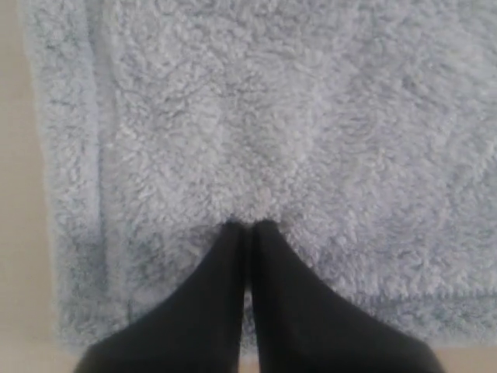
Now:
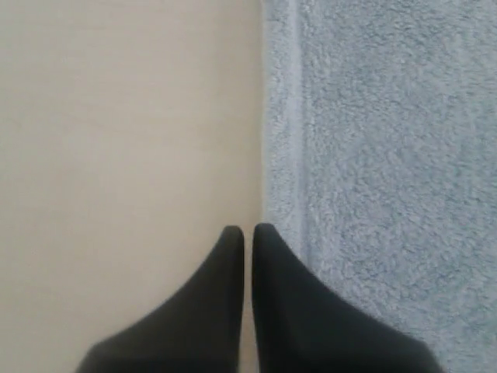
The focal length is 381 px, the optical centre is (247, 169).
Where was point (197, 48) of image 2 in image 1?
out of view
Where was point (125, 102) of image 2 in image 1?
out of view
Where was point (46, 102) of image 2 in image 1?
out of view
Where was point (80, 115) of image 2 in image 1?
out of view
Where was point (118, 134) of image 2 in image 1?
out of view
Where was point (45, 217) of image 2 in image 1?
out of view
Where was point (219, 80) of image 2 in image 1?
out of view
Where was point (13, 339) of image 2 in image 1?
out of view
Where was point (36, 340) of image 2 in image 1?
out of view
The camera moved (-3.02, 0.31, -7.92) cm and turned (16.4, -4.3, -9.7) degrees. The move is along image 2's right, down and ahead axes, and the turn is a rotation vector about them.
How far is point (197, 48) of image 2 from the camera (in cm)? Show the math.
In image 1: out of view, so can't triangulate
Depth ≈ 20.8 cm
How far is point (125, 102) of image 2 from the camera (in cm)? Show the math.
In image 1: out of view, so can't triangulate
Depth ≈ 21.0 cm
